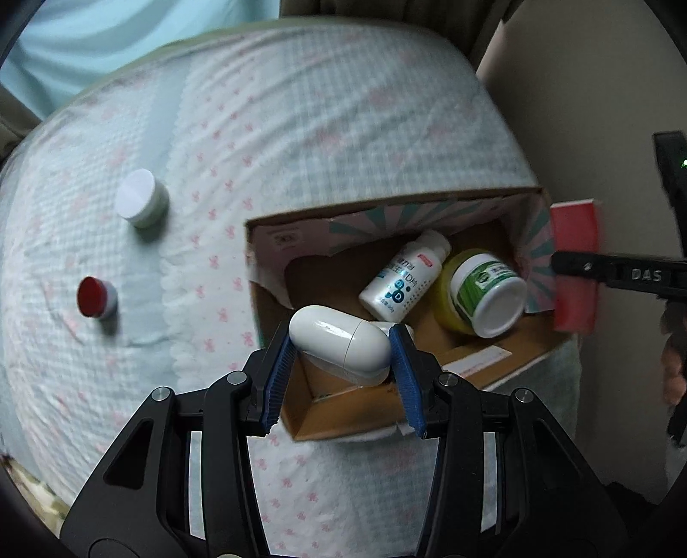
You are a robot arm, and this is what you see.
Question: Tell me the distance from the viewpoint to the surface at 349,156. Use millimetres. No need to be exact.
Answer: Looks like 319 millimetres.

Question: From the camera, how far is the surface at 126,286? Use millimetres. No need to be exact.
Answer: Somewhere near 256 millimetres.

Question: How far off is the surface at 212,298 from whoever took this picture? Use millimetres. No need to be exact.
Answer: I'd say 269 millimetres.

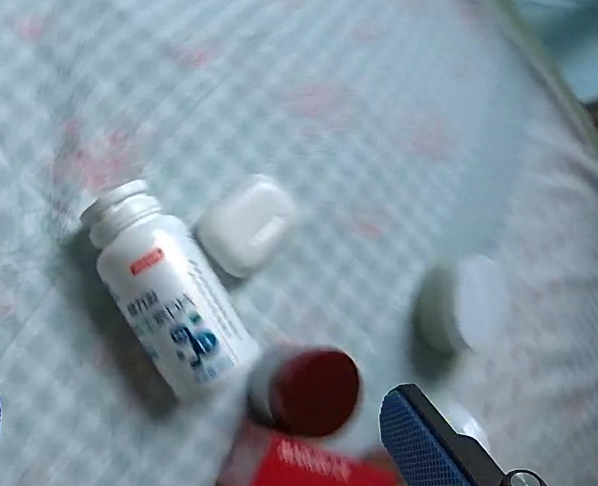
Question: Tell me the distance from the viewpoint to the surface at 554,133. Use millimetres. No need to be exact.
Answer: Looks like 489 millimetres.

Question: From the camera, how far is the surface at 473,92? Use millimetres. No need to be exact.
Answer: Somewhere near 413 millimetres.

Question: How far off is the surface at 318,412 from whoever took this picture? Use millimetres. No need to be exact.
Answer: I'd say 230 millimetres.

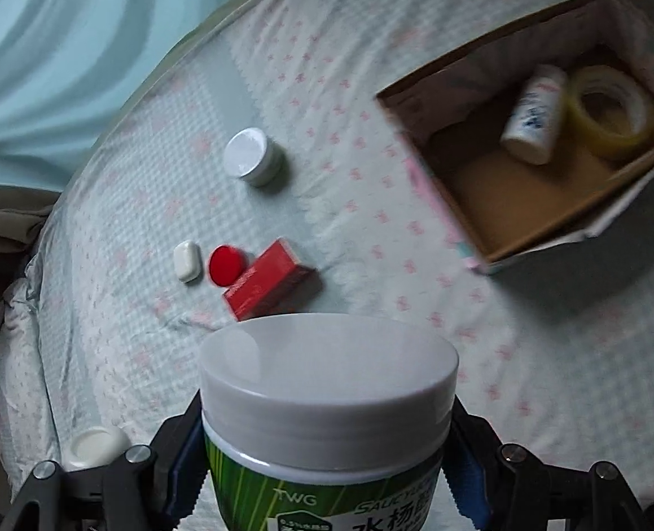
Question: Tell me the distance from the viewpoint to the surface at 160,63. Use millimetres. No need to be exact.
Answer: Looks like 631 millimetres.

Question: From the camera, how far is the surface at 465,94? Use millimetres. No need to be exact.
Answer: Somewhere near 293 millimetres.

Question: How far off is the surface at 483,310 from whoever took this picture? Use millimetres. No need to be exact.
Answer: I'd say 305 millimetres.

